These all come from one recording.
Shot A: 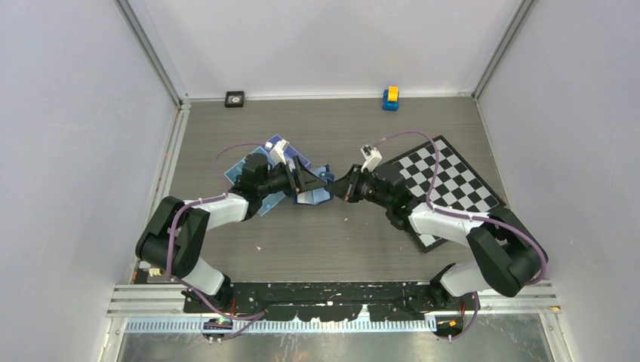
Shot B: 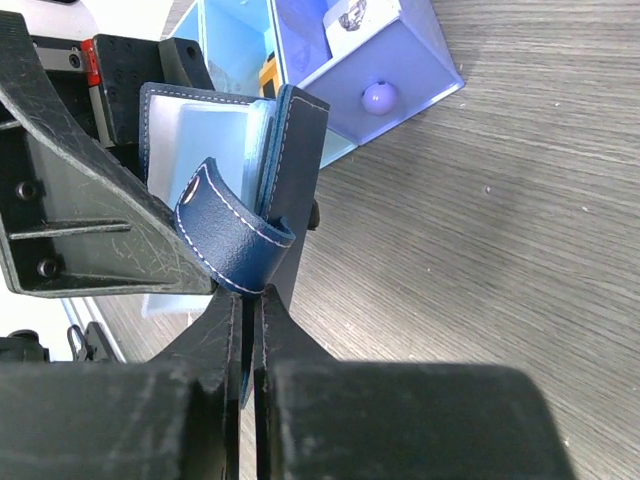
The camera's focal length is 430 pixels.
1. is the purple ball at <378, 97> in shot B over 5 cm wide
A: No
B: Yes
A
